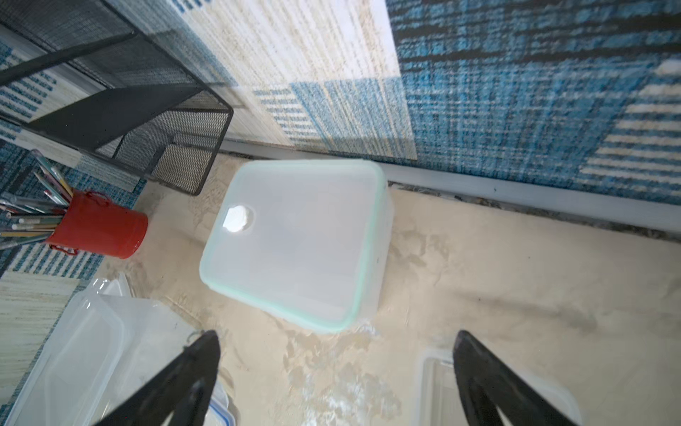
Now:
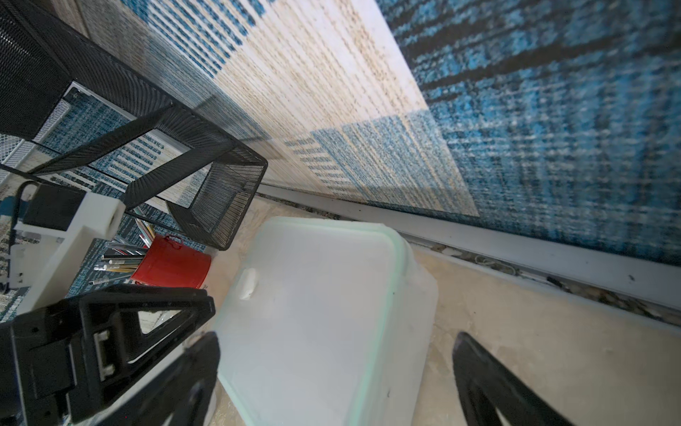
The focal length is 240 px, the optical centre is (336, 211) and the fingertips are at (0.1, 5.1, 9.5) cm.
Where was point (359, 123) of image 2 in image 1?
[341, 81]
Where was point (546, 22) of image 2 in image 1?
[476, 36]
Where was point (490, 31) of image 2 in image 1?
[449, 34]
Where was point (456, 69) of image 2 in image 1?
[424, 52]
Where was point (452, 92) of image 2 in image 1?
[419, 67]
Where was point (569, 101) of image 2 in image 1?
[480, 82]
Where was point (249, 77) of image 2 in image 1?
[237, 22]
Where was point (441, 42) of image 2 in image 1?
[419, 33]
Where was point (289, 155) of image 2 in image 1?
[254, 105]
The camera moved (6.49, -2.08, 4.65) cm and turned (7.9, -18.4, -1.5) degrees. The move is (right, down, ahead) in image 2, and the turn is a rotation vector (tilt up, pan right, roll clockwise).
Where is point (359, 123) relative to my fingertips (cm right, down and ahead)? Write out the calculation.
In image 1: (341, 81)
Lens distortion: small
With the camera's turn undone = (341, 81) rotated by (-7.9, 18.4, 1.5) degrees = (422, 116)
Parallax in x = 422 - 359 = 63 px
Pixels from centre = 422 - 336 = 86 px
Depth = (focal length · move right - pixels from centre · move ahead) / parallax = (240 · 6.49 - 86 · 4.65) / 63 = (1557.6 - 399.9) / 63 = 1157.7 / 63 = 18.4 cm
Right of the camera ≈ 1.7 cm
Down from the camera ≈ -6.2 cm
Offset = (right, down, depth) - fingertips = (1.7, -6.2, 18.4) - (0.1, 5.1, 9.5) = (1.6, -11.3, 8.9) cm
Between the fingers? no
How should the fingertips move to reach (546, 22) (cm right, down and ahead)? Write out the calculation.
In image 1: (476, 36)
Lens distortion: small, but non-square pixels can throw off triangulation
Estimated depth ≈ 8.0 cm
Right of the camera ≈ 7.0 cm
Down from the camera ≈ -5.9 cm
Offset = (right, down, depth) - fingertips = (7.0, -5.9, 8.0) - (0.1, 5.1, 9.5) = (6.9, -11.0, -1.5) cm
Between the fingers? no
